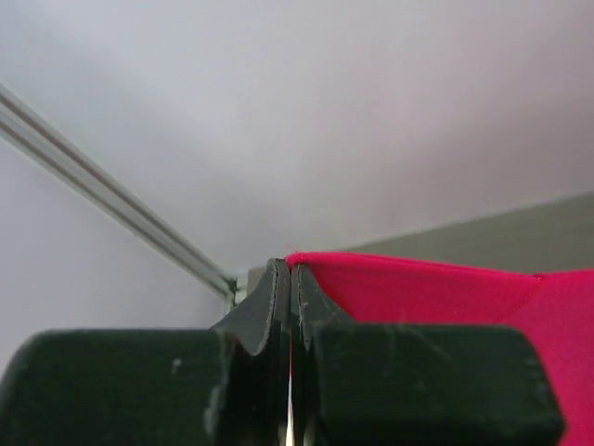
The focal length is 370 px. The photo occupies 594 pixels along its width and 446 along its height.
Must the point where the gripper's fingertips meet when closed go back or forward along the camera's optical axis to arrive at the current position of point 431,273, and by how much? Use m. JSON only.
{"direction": "forward", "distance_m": 0.033}

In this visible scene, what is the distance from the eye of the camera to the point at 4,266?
0.344 metres

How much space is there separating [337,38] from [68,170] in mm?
329

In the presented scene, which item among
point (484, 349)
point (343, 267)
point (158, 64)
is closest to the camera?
point (484, 349)

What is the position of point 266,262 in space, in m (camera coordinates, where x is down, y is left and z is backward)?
(0.064, 0.054, -0.631)

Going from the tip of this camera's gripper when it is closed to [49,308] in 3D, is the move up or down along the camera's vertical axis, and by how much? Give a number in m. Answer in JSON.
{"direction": "down", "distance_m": 0.068}

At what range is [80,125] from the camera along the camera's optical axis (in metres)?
0.395

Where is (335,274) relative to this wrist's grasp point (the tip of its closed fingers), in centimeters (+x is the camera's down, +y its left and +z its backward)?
(0.5, -2.1, -1.9)

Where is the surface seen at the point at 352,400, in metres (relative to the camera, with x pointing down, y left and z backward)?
(0.015, -0.005, -0.030)

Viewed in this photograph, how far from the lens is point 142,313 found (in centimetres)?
49.1

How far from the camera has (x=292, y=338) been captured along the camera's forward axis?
0.258 feet

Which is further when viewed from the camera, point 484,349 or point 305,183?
point 305,183

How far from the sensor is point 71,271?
40.6 cm

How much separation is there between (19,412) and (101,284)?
46.9cm

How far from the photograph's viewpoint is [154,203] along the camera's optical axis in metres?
0.502

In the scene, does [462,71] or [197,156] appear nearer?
[462,71]

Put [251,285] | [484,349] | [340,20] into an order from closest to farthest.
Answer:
1. [484,349]
2. [340,20]
3. [251,285]

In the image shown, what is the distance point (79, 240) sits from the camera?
424 millimetres

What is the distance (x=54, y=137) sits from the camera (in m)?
0.395

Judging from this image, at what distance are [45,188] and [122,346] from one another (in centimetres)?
45.3

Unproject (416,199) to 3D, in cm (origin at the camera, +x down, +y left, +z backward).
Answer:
(-3.5, -16.1, -49.6)

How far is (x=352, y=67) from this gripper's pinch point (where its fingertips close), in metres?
0.259

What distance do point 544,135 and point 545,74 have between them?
0.083 m

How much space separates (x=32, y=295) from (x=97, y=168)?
162 mm

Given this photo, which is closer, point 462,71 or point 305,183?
point 462,71

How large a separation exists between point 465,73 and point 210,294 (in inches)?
19.99

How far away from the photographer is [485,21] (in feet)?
1.006
